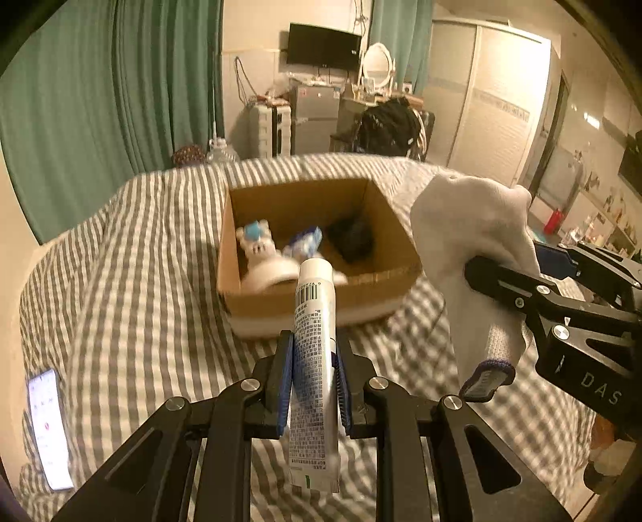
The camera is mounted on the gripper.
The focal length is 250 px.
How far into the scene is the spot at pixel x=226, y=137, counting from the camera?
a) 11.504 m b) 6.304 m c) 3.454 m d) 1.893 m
d
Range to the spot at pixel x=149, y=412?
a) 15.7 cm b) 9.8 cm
a
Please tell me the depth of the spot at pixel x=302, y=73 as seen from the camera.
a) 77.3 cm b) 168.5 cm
b
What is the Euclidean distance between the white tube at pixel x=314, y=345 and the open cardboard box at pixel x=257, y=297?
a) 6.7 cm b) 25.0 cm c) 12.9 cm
c
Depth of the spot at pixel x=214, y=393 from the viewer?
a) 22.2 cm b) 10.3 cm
a
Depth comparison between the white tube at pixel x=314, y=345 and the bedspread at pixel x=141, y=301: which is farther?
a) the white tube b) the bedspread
b
